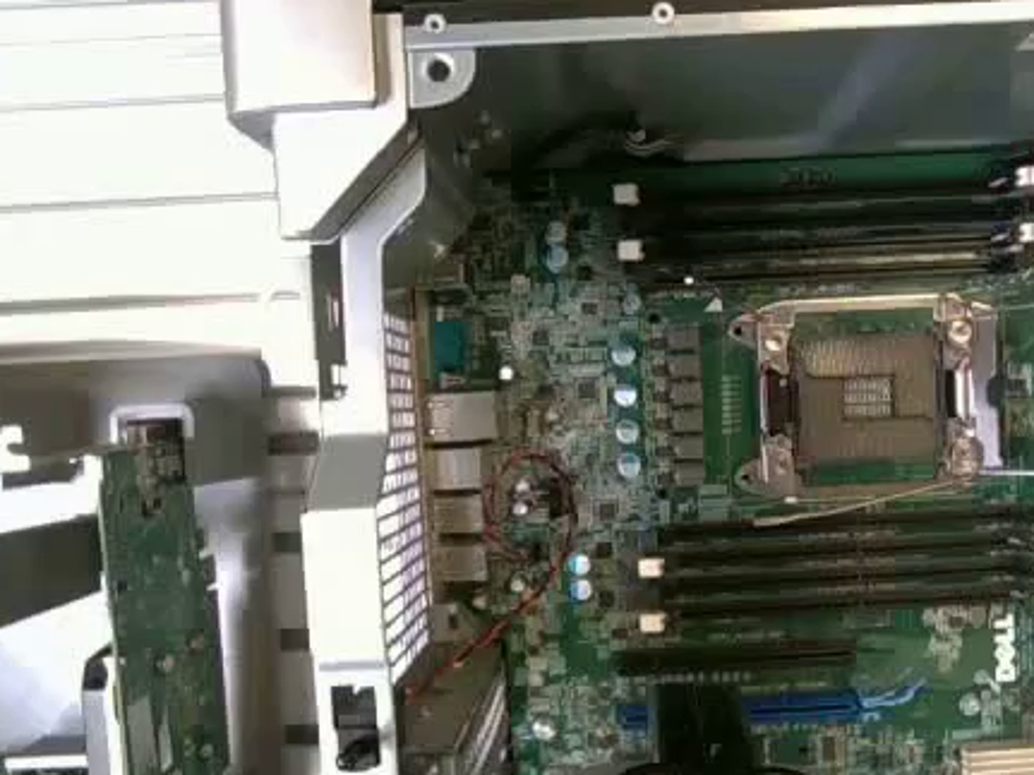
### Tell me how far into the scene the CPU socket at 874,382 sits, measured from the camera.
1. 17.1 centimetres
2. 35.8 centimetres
2. 35.8 centimetres

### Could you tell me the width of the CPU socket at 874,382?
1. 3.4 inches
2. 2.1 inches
1. 3.4 inches

